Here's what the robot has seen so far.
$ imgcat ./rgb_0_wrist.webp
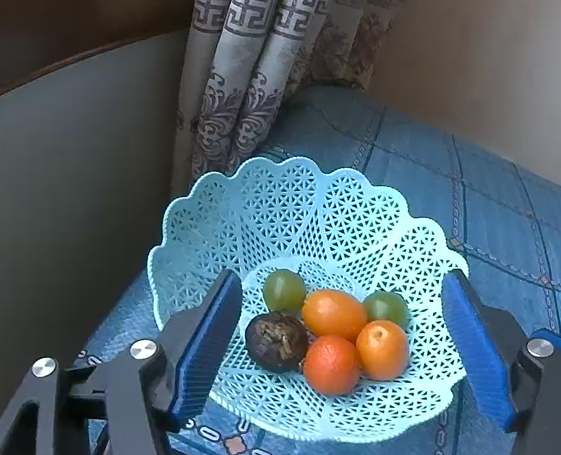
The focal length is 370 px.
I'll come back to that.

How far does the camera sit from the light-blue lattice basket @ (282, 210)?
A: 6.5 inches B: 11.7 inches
B
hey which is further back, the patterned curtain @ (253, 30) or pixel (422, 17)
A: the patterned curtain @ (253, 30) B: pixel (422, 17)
B
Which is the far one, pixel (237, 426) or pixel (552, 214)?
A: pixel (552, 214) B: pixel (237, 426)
A
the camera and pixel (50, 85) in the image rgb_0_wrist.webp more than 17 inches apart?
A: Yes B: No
B
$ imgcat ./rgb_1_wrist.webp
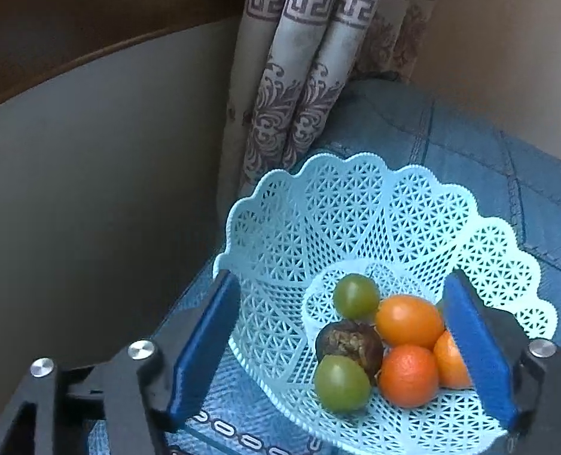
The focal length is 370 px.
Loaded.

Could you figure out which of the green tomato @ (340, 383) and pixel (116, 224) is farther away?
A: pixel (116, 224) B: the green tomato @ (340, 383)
A
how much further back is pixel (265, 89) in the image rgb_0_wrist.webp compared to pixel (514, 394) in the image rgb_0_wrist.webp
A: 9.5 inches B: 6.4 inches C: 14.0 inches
A
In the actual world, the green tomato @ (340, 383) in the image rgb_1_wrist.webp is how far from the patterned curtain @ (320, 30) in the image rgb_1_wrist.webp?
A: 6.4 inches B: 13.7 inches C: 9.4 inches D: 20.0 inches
C
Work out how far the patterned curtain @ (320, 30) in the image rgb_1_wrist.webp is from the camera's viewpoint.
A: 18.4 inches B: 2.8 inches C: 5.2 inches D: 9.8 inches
D
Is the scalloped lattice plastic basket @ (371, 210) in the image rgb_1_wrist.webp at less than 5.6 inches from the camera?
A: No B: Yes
A
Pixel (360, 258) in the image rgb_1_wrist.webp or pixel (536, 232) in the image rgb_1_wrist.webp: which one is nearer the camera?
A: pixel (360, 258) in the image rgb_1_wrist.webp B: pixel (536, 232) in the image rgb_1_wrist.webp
A
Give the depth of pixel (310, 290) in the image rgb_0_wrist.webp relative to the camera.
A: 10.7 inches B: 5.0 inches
A
